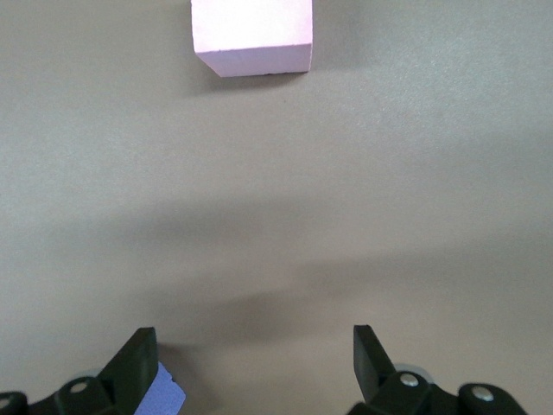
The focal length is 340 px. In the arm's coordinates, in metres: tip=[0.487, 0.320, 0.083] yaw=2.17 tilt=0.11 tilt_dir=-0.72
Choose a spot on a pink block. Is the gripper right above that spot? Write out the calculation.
Pink block: at (243, 36)
Going straight down, the gripper lands at: (275, 272)
Gap right in the picture ~ -0.008 m
Gap up in the picture ~ 0.143 m
Picture right, in the arm's axes = (cos(yaw), sin(yaw)) = (cos(2.17), sin(2.17)) = (-0.564, 0.826)
Picture up, in the arm's axes = (-sin(yaw), cos(yaw)) = (-0.826, -0.564)
Move = gap right * picture right + gap up * picture up = -0.008 * (-0.564, 0.826) + 0.143 * (-0.826, -0.564) = (-0.114, -0.087) m
New position = tip + move = (0.487, 0.320) + (-0.114, -0.087) = (0.373, 0.233) m
Length of the move = sqrt((-0.114)**2 + (-0.087)**2) = 0.143 m
Lined up (within 0.02 m)? 0.143 >= 0.02, so no
